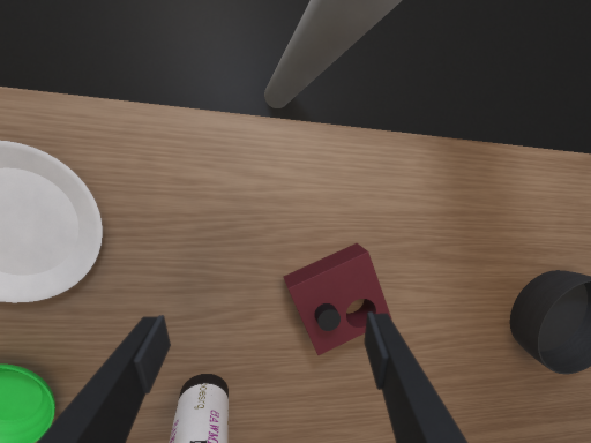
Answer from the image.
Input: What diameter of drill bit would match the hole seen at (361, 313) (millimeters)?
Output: 32 mm
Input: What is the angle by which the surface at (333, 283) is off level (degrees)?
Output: 0 degrees
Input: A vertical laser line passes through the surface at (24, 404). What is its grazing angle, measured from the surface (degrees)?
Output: 90 degrees
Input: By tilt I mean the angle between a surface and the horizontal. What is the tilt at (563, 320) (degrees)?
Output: 0 degrees
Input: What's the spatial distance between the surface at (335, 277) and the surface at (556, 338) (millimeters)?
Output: 333 mm
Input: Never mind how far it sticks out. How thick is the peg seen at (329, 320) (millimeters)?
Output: 22 mm
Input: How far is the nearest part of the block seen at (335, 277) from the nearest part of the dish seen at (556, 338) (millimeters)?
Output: 173 mm
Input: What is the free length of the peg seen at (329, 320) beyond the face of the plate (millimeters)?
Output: 13 mm
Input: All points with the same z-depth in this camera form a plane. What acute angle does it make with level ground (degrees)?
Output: 17 degrees
